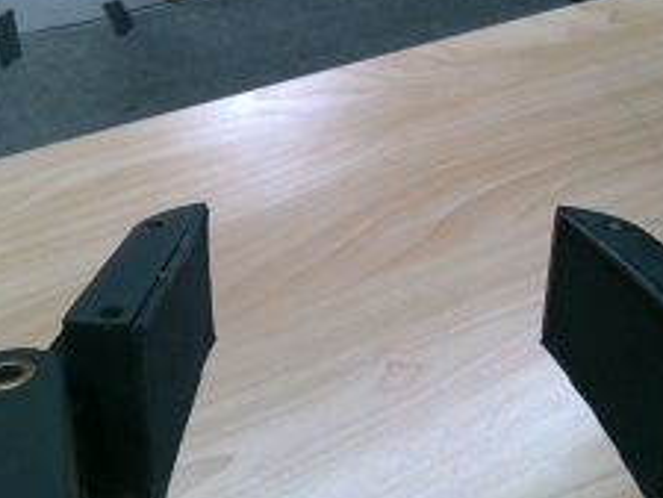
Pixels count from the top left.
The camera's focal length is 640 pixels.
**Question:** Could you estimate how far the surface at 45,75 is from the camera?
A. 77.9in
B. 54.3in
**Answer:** B

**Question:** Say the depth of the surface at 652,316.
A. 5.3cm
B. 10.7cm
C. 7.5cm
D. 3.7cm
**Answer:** C

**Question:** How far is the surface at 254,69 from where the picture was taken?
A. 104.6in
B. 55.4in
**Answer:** B

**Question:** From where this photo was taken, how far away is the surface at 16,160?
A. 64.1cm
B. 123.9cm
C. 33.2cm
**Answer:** C

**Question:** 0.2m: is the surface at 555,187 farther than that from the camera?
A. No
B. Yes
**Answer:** B

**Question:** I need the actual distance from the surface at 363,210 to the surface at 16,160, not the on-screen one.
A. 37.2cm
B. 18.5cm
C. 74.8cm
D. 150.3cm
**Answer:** B

